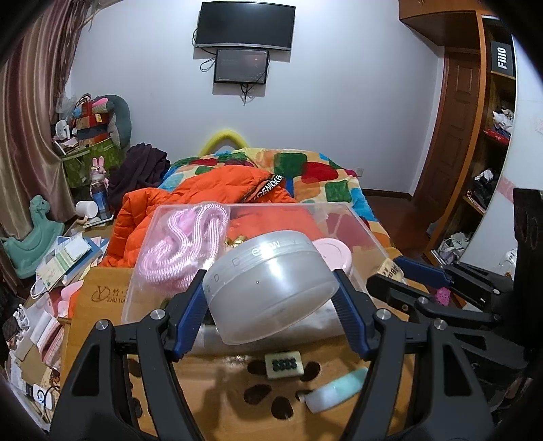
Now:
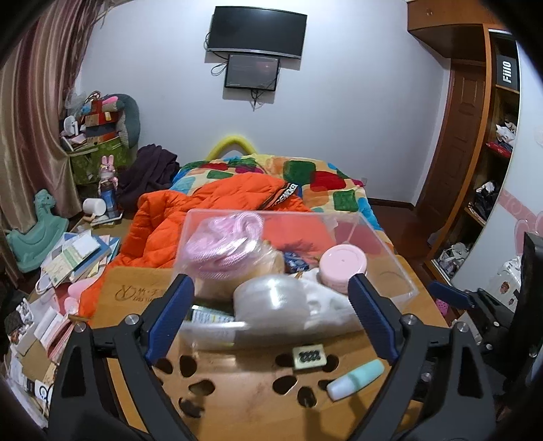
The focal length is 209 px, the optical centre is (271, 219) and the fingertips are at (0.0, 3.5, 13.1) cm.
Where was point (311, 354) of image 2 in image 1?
[286, 362]
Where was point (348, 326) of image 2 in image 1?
[329, 331]
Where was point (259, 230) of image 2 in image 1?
[224, 223]
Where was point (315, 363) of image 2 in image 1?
[291, 372]
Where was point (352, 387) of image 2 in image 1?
[335, 399]
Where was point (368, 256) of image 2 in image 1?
[354, 249]
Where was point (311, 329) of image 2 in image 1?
[286, 335]
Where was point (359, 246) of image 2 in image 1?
[344, 238]
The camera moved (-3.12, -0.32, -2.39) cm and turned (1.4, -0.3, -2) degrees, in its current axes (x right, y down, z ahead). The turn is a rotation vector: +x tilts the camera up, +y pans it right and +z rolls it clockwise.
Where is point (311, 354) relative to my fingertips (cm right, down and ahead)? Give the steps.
In image 1: (286, 362)
Lens distortion: too large to triangulate
Depth by eye ≈ 17.9 cm
Right of the camera ≈ 4.1 cm
Down from the camera ≈ 13.9 cm
Offset = (right, down, depth) − fingertips = (4.1, 13.9, 17.9) − (0.0, 3.5, 13.1) = (4.1, 10.4, 4.8) cm
Would the fingertips close on that exact spot? no
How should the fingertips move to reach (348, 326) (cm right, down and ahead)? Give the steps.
In image 1: (329, 331)
Lens distortion: too large to triangulate
Depth by eye ≈ 20.3 cm
Right of the camera ≈ 8.6 cm
Down from the camera ≈ 12.2 cm
Offset = (right, down, depth) − fingertips = (8.6, 12.2, 20.3) − (0.0, 3.5, 13.1) = (8.6, 8.7, 7.2) cm
Would the fingertips close on that exact spot? no
